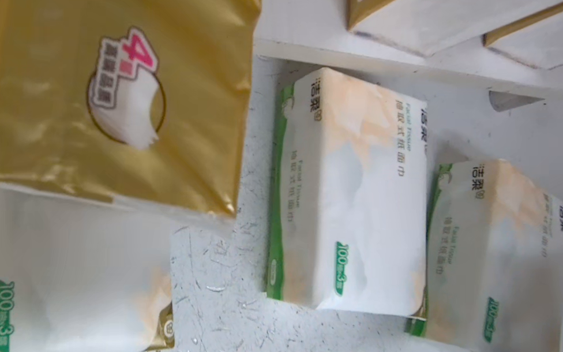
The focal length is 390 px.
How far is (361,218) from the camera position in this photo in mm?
243

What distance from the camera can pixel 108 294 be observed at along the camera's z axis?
0.15 m

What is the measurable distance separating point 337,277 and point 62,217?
0.493 feet

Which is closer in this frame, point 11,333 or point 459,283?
point 11,333

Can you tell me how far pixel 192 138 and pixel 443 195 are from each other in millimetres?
299

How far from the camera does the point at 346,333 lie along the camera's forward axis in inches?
11.74

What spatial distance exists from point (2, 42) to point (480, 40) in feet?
1.03

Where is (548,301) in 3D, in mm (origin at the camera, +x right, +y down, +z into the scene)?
(179, 83, 330)

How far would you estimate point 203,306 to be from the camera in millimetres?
236

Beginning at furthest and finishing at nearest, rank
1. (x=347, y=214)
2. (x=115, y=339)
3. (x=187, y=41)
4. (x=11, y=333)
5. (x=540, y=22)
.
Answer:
(x=540, y=22), (x=347, y=214), (x=115, y=339), (x=11, y=333), (x=187, y=41)

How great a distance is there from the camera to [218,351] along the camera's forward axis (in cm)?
23.7

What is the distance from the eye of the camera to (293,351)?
0.27m

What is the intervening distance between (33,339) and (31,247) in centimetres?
3.4

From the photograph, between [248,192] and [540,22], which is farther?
[540,22]

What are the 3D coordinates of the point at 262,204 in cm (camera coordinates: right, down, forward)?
(-1.5, 1.9, 27.3)

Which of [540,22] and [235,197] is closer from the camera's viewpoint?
[235,197]

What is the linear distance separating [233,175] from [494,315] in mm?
264

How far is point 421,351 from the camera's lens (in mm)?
339

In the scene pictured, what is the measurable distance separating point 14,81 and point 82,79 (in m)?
0.01

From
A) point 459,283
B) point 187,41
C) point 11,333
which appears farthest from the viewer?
point 459,283

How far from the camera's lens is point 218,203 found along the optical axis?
0.330 feet

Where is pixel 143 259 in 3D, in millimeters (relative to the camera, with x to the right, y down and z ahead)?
(-62, 35, 164)

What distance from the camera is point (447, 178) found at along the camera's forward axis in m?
0.36
